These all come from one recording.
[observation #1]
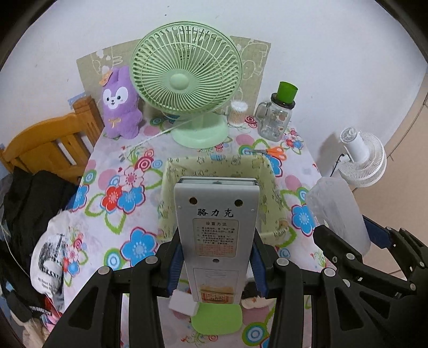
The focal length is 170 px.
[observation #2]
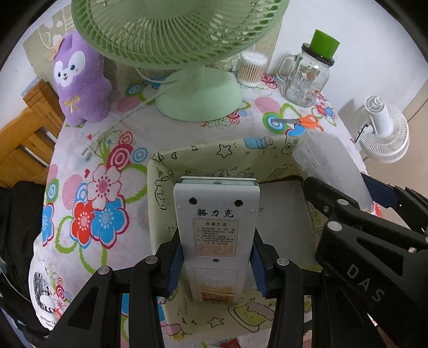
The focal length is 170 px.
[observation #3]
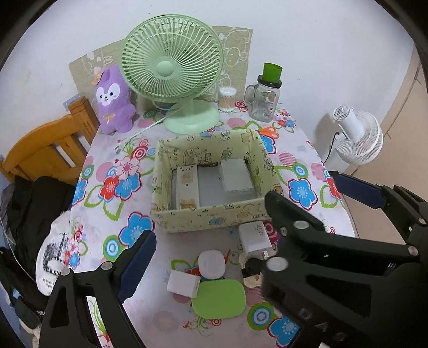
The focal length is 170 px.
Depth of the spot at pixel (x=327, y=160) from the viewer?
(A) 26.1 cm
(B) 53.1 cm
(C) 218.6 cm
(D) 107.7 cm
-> (D)
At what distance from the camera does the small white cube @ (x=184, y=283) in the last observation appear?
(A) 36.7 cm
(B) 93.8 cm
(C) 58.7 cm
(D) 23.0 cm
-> (D)
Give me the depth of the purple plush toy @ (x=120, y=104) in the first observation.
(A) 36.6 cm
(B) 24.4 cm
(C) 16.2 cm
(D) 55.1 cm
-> (A)
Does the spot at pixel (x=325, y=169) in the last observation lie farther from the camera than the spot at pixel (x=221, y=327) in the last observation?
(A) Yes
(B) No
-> (A)
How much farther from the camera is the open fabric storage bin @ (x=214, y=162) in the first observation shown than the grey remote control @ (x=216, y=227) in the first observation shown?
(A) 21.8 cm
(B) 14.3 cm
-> (A)
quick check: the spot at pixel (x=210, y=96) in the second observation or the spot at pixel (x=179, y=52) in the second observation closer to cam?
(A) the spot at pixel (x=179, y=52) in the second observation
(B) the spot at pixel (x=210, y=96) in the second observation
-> (A)
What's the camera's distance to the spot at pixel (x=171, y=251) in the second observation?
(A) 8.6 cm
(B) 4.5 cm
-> (A)
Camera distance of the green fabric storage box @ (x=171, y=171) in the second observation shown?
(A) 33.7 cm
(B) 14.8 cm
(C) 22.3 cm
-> (B)
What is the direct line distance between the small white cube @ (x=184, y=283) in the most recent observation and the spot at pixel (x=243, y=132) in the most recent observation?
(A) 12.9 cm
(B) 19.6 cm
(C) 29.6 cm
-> (C)
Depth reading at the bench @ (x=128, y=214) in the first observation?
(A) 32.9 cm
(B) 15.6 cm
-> (A)
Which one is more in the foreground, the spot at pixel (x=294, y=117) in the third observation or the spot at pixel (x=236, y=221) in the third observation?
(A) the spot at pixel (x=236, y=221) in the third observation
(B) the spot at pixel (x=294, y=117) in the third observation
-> (A)
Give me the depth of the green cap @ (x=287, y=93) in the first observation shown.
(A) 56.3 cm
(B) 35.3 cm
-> (B)
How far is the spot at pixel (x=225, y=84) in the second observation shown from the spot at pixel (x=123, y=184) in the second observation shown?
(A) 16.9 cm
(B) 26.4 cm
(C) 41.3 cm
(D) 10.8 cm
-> (B)
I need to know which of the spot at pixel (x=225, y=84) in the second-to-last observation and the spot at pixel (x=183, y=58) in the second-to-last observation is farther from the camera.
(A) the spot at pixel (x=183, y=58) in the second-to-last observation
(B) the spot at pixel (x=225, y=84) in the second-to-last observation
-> (B)
